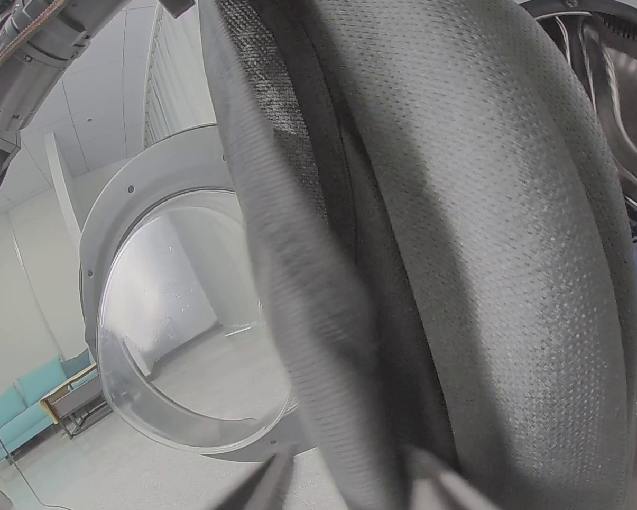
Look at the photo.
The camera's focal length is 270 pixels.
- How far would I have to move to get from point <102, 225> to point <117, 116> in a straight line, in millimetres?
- It's about 3727 millimetres.
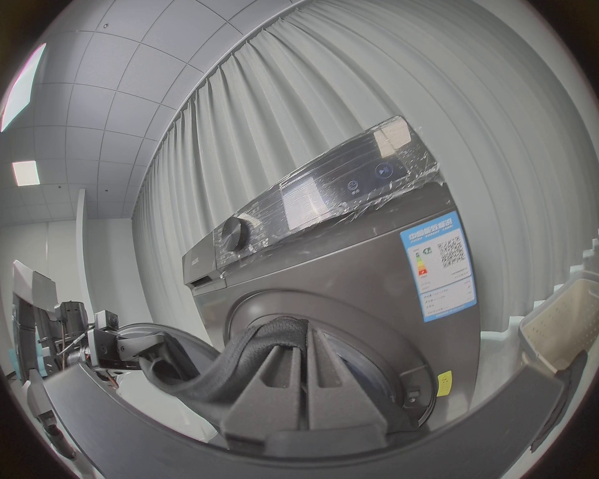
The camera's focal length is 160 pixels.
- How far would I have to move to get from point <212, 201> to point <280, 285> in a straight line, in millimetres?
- It's about 1112 millimetres.
